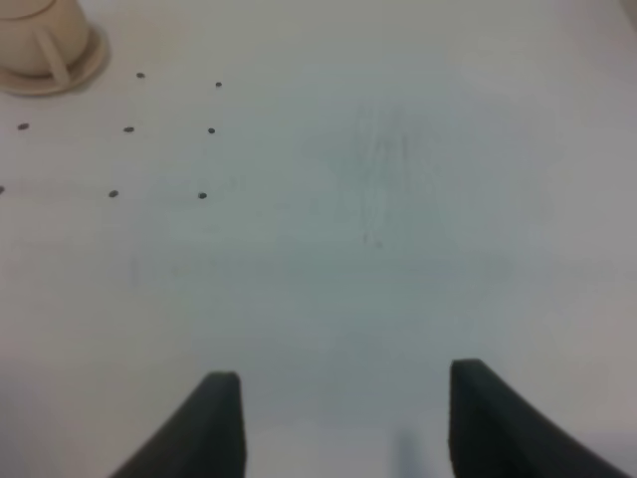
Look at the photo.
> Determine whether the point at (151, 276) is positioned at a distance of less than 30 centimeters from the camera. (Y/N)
N
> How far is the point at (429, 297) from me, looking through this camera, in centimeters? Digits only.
42.6
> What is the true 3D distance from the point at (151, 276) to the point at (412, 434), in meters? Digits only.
0.206
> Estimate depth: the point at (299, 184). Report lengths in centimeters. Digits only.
48.3
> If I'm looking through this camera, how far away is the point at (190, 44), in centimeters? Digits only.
58.6
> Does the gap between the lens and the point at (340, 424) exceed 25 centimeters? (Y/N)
Y
